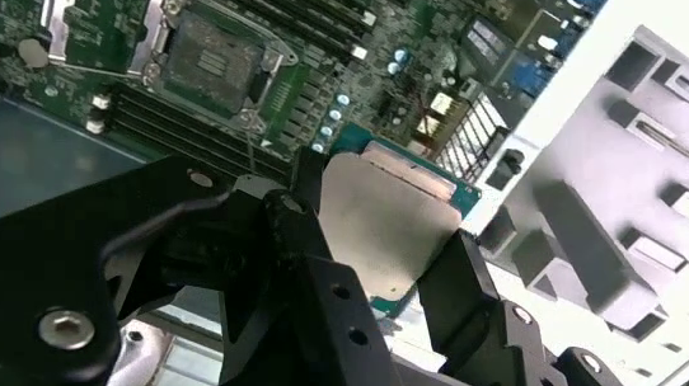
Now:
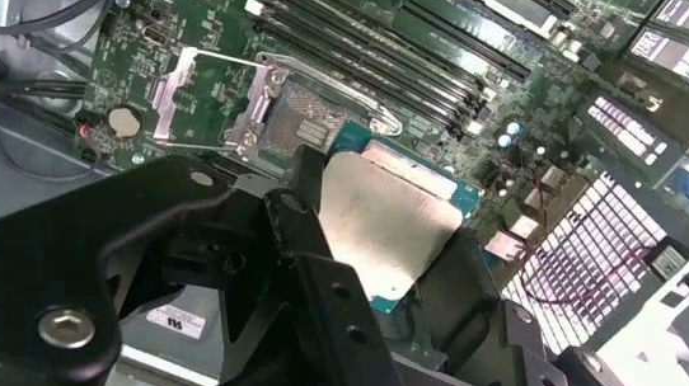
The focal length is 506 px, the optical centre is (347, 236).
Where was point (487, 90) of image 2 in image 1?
[367, 14]
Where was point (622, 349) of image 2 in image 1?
hidden
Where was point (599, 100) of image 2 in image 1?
[476, 24]
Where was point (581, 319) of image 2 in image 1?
hidden
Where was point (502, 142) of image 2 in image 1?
[391, 70]
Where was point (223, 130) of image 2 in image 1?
[128, 61]
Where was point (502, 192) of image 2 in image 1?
[396, 120]
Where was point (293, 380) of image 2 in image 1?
on the gripper
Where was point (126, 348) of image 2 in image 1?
hidden
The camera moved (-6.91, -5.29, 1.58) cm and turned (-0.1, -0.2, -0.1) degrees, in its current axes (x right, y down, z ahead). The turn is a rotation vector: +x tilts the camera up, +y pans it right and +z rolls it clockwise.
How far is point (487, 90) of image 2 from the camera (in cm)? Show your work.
In image 1: (367, 14)
Lens distortion: small
With the camera's turn undone = (367, 14) rotated by (0.1, 0.2, 0.1) degrees = (369, 13)
Disparity in x = 369 - 487 = -118 px
Pixels from centre = 369 - 347 = 22 px
Depth = (focal length * move right - pixels from centre * move ahead) / disparity = (506 * (-6.91) - 22 * 1.58) / (-118) = (-3496.46 - 34.76) / (-118) = -3531.22 / (-118) = 29.9 cm
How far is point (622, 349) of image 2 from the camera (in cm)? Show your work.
In image 1: hidden, so can't triangulate
Depth by eye ≈ 22.6 cm
